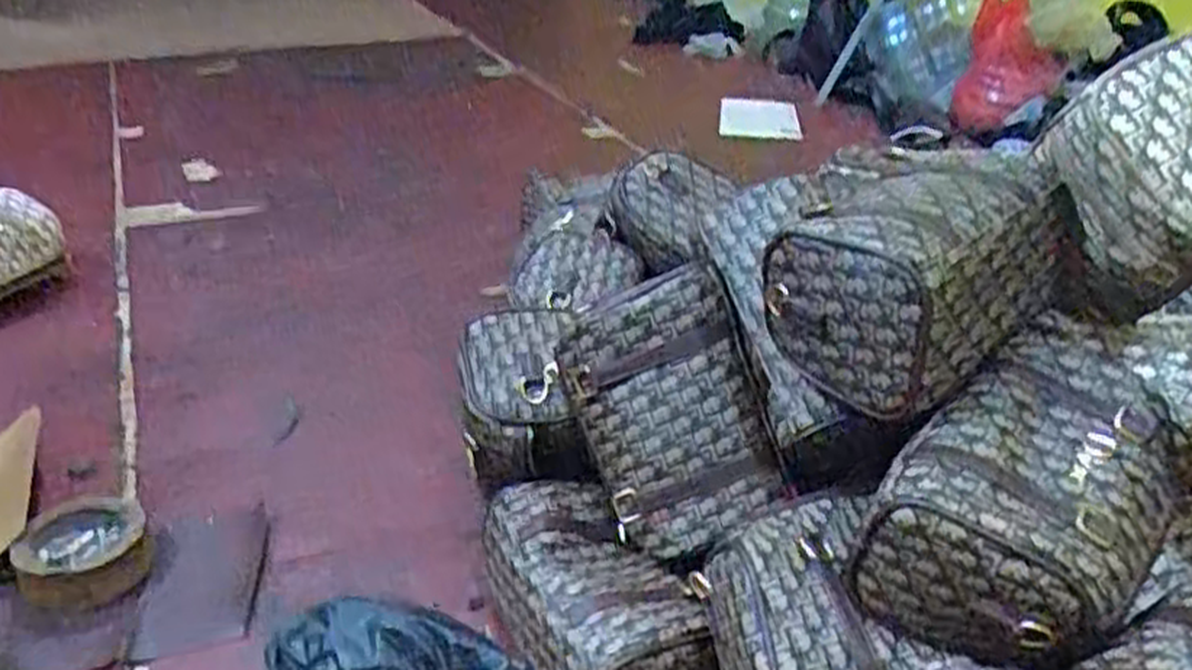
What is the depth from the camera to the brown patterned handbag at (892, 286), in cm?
69.8
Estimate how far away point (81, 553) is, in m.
0.857
